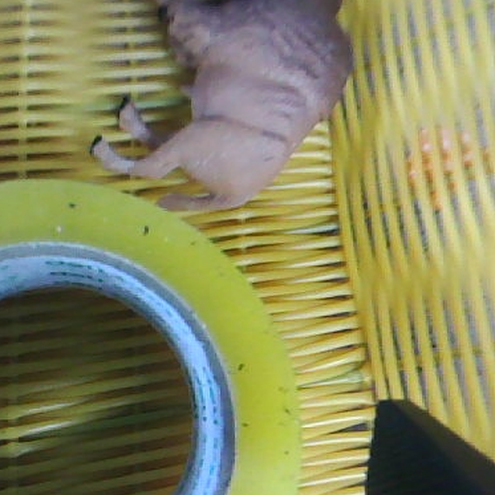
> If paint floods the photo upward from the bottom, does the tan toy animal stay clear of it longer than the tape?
Yes
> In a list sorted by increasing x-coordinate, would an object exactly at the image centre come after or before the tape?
After
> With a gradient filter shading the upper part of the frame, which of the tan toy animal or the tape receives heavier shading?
The tan toy animal
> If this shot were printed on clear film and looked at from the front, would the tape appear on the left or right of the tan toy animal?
Left
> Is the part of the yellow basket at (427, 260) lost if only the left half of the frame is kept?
Yes
